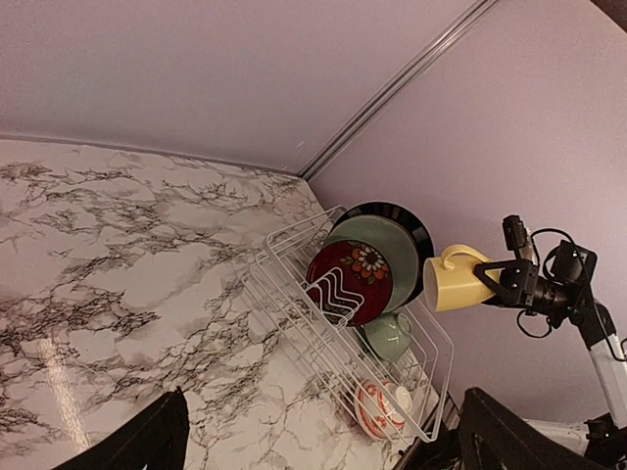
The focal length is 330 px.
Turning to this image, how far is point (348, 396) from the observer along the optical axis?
1.728 ft

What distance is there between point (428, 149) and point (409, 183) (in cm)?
10.0

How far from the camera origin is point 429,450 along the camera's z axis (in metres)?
0.552

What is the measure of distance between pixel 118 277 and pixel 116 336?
0.270 feet

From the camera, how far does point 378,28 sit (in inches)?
23.97

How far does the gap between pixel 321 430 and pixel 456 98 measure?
77.5cm

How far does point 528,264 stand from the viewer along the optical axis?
39.3cm

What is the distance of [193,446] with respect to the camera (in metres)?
0.308

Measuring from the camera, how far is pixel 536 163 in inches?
24.60

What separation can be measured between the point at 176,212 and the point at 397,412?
484 millimetres

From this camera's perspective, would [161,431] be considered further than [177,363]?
No

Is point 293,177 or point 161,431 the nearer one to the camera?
point 161,431

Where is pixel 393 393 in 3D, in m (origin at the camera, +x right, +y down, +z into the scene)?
(0.116, 0.240, 0.478)

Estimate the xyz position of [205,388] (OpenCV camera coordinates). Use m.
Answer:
(-0.143, 0.183, 0.368)

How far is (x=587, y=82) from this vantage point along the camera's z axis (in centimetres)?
52.8

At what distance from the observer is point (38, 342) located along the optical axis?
251 millimetres

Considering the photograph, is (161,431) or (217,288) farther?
(217,288)

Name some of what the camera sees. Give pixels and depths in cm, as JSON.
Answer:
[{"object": "black-rimmed cream plate", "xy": [415, 220], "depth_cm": 62.2}]
